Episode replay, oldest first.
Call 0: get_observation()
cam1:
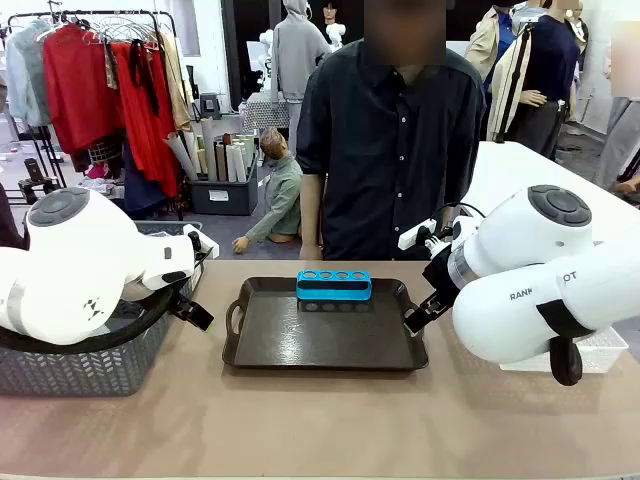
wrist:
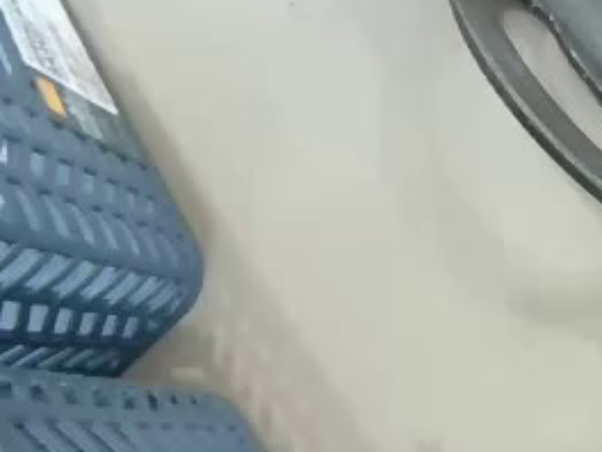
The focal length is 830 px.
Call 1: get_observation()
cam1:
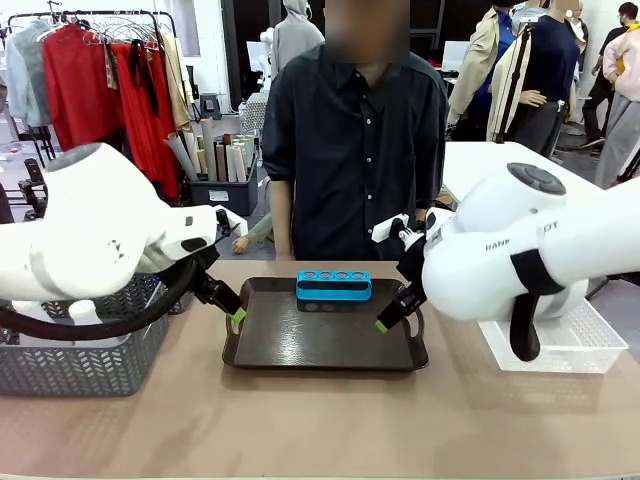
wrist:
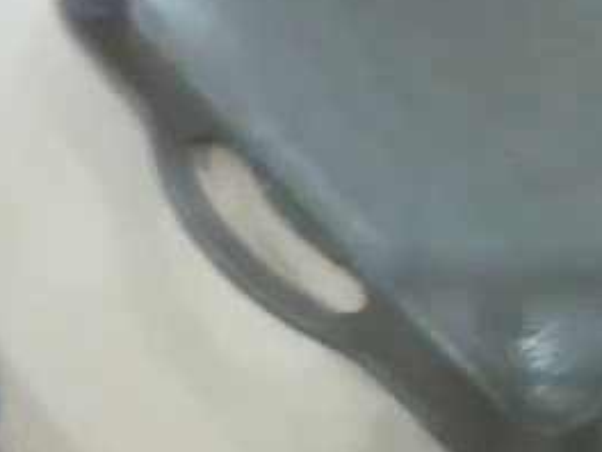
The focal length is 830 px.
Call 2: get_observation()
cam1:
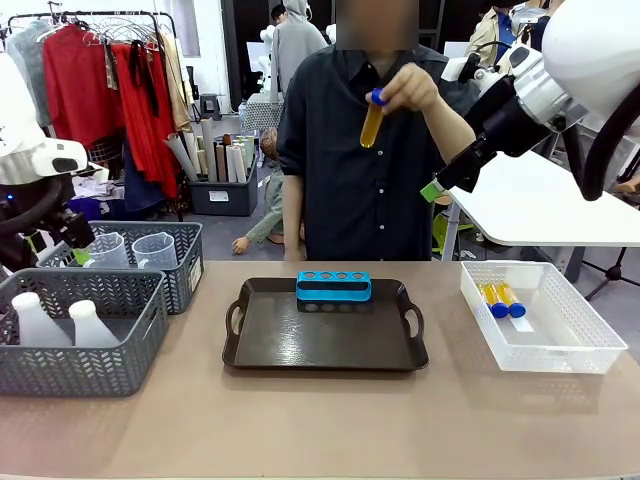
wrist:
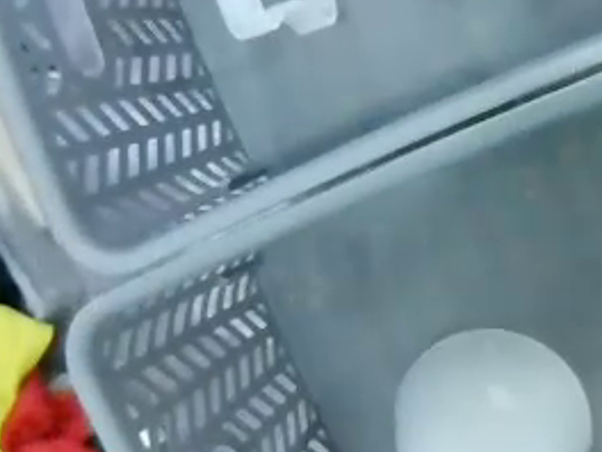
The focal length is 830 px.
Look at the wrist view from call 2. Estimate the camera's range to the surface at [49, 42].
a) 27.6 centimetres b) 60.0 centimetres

a

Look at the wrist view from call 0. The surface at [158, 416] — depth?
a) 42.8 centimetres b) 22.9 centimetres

b

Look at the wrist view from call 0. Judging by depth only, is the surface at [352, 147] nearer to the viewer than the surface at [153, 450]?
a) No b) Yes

a

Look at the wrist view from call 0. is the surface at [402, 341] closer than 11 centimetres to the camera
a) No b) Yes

a

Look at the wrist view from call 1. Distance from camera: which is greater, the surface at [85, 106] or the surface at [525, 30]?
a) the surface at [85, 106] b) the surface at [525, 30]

a

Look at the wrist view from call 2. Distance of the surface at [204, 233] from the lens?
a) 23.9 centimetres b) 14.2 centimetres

a

